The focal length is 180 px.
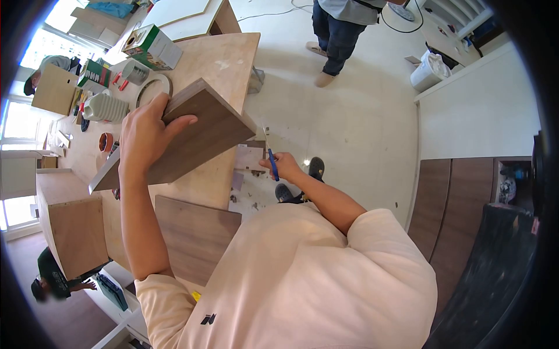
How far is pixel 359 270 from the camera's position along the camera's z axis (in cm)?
18.7

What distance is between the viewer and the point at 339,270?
20.1cm

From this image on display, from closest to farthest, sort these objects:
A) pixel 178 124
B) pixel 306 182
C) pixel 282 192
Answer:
1. pixel 178 124
2. pixel 306 182
3. pixel 282 192

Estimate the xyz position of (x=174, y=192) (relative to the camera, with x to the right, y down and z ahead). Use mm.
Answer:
(-370, 60, 598)

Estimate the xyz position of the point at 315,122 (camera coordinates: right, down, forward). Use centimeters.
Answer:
(32.4, -41.0, 130.8)

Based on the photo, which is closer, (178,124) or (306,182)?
(178,124)

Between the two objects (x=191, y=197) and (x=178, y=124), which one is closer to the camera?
(x=178, y=124)

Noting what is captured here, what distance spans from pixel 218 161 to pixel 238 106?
0.199 m

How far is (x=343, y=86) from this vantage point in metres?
1.259

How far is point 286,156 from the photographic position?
53.7 cm

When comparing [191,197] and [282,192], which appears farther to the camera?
[282,192]

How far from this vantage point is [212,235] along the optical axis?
57.2 centimetres

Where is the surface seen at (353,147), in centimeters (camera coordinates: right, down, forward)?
(62.1, -21.9, 128.3)

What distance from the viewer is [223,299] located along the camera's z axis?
0.718 ft

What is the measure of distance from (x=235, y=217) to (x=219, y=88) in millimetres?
460

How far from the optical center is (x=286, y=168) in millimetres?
509

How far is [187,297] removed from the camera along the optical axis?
0.765 ft

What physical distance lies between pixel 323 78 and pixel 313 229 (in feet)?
4.203

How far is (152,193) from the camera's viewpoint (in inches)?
24.11

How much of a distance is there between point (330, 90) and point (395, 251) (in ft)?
4.451

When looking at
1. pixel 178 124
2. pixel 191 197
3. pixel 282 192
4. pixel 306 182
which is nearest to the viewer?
pixel 178 124

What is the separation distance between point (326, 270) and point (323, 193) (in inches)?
9.96

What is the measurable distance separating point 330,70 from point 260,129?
728mm
